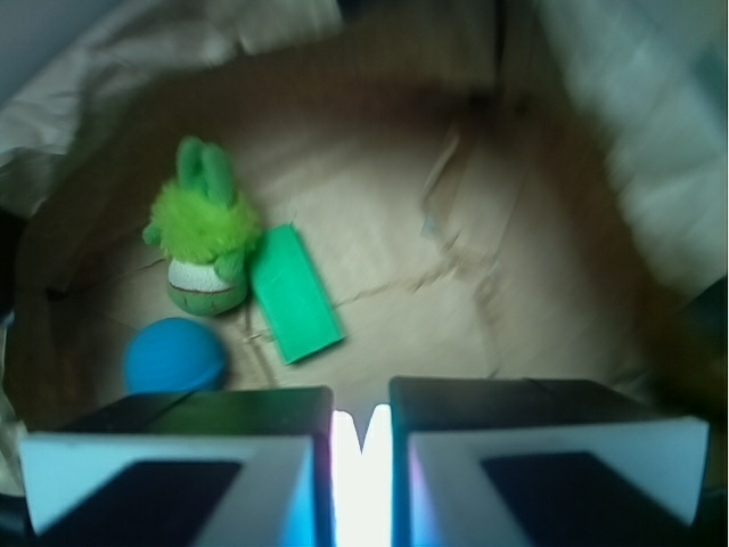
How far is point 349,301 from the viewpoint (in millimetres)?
178

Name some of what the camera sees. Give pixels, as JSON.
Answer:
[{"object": "ball", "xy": [174, 358]}]

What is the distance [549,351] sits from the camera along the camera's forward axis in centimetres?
17.0

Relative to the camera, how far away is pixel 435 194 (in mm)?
181

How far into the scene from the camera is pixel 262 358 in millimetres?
177

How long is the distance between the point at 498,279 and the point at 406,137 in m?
0.082

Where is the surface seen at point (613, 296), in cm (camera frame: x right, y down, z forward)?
(12.4, 0.8, 16.9)

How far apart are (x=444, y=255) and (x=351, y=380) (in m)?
0.073

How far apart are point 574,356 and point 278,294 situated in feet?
0.455

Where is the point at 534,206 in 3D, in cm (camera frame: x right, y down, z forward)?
(9.0, -3.4, 17.7)

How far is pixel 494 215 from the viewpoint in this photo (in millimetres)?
178

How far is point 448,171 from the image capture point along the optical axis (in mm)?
181

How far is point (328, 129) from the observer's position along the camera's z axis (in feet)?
0.591

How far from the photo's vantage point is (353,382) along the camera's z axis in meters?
0.175

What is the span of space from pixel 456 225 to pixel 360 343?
72mm
